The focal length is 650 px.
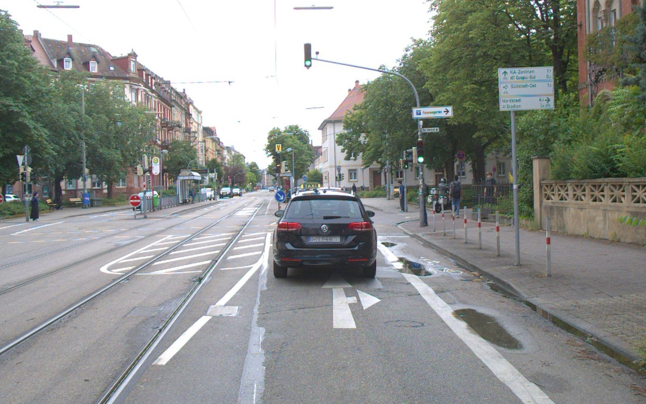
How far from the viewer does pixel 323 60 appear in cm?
2365

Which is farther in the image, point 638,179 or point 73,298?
point 638,179

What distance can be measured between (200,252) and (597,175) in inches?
385

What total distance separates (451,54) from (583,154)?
17.7 m

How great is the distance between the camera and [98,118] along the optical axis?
197 ft

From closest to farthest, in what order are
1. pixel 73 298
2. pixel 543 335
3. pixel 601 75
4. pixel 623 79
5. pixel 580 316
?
pixel 543 335 → pixel 580 316 → pixel 73 298 → pixel 623 79 → pixel 601 75

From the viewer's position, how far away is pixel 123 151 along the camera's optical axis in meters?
67.0

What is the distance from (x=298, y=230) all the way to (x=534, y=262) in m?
4.82

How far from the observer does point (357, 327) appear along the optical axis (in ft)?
24.4

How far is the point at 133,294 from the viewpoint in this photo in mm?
9503

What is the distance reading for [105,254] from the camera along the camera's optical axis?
16.6 m

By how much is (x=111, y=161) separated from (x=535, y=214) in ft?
163

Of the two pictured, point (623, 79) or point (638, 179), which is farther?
point (638, 179)

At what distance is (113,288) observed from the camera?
1016 cm

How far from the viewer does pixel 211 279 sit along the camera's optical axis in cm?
1109

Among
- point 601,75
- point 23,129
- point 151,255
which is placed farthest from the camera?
point 23,129

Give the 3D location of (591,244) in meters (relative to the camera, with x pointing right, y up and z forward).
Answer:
(6.00, -0.90, 14.40)

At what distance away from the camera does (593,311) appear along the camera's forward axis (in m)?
8.09

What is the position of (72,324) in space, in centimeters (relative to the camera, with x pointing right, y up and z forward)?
(-292, -136, 760)

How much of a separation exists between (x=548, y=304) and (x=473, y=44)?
23742 mm

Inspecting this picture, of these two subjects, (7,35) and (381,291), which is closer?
(381,291)

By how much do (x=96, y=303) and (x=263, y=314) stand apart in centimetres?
261

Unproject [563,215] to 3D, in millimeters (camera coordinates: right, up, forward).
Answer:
(6393, -337, 17170)
